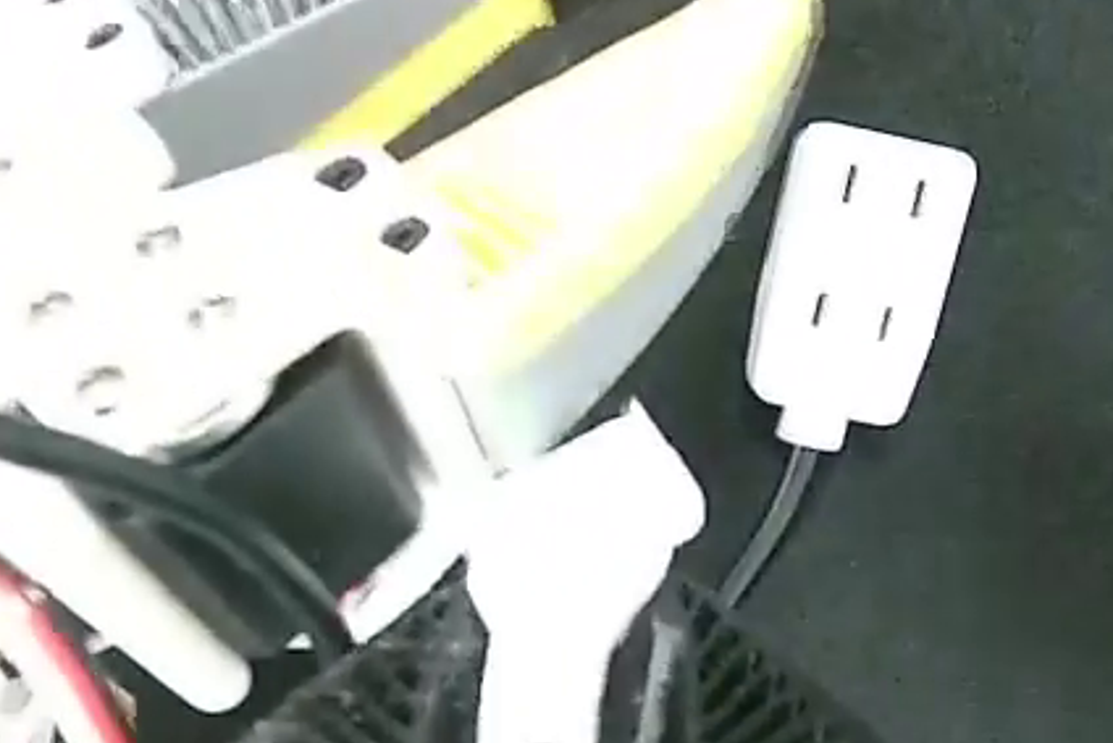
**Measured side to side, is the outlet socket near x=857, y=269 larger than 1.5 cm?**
Yes.

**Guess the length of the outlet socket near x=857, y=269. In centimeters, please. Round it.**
6

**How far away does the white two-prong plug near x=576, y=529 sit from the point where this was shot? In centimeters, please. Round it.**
13

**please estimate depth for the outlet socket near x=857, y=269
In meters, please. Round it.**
0.21

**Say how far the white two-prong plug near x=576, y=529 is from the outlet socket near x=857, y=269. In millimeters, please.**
103

